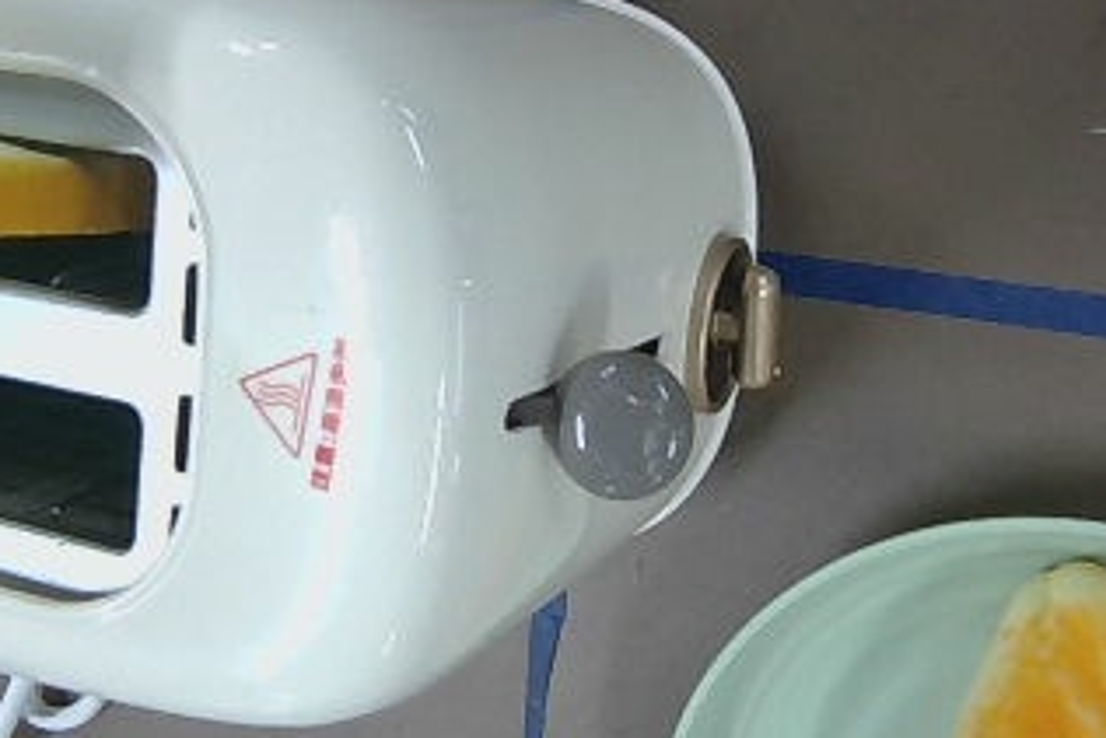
How far does the round grey lever knob lie from the point of view of this shot? Answer: About 0.26 m
Before I do anything, I need to know how wide the round grey lever knob is. Answer: About 0.02 m
